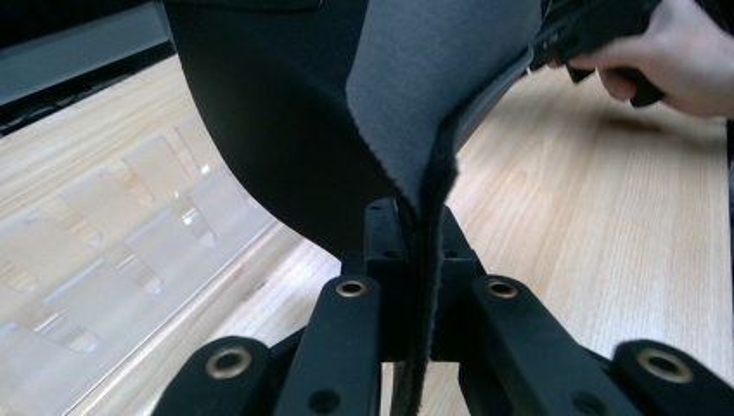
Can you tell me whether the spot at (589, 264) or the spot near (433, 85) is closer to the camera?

Out of the spot at (589, 264) and the spot near (433, 85), closest to the camera is the spot near (433, 85).

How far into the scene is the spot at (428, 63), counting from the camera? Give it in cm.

The camera's distance to the spot at (428, 63) comes out to 6.5 centimeters.

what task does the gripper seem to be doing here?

handling a dark, flexible fabric-like item

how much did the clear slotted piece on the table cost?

can't tell from a photo

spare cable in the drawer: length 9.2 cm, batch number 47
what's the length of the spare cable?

The spare cable is 9.2 cm long.

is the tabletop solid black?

No, it's a light wood-grain surface.

